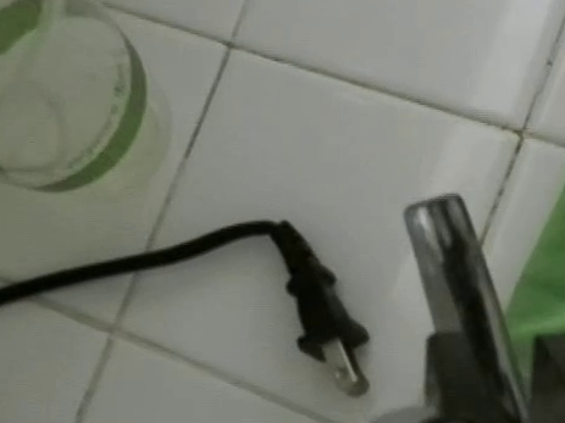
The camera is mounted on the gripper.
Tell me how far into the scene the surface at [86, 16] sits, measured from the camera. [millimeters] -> Close to 290 mm.
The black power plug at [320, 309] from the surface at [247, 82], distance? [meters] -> The distance is about 0.093 m.
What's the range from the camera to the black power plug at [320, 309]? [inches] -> Roughly 11.3 in from the viewpoint.
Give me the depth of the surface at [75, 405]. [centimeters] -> About 32.3 cm.
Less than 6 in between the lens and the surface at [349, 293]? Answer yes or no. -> No.
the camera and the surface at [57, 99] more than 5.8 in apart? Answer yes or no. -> Yes.
